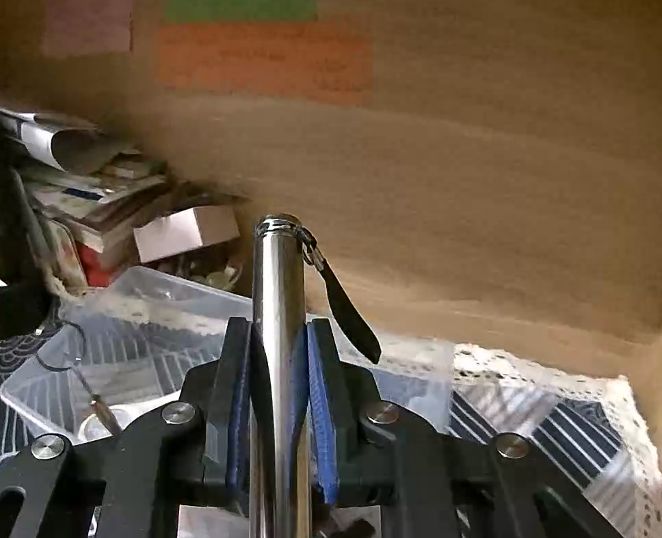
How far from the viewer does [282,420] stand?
104 mm

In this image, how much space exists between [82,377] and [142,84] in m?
0.279

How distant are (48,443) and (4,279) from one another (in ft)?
1.101

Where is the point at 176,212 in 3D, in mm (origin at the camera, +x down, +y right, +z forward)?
(-46, -130, 336)

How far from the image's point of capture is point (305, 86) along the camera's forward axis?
1.040ft

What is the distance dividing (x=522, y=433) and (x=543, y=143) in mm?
224

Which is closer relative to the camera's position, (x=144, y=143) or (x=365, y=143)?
(x=365, y=143)

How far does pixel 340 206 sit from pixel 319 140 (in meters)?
0.061

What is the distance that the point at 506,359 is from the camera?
0.333 m

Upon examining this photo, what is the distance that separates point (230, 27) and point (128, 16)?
0.117 m

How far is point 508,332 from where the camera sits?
1.237ft

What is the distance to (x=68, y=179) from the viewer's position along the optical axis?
1.041 ft

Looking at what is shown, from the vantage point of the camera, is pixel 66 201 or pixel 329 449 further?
pixel 66 201

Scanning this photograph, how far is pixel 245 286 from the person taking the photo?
0.406 meters

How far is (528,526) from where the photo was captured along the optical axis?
0.056 metres

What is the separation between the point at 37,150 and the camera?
10.98 inches

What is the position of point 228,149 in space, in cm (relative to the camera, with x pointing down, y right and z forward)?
(-10.9, -9.3, 36.7)

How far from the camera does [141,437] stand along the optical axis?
7.2 centimetres

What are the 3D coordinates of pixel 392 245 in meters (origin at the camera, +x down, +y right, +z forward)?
(-0.020, 0.055, 0.369)

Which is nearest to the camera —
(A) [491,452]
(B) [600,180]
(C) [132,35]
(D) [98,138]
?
(A) [491,452]

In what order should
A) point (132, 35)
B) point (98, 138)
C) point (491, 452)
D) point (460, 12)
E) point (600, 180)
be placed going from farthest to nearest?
point (98, 138)
point (132, 35)
point (600, 180)
point (460, 12)
point (491, 452)

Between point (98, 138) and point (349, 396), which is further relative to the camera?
point (98, 138)

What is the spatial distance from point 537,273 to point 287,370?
0.984ft
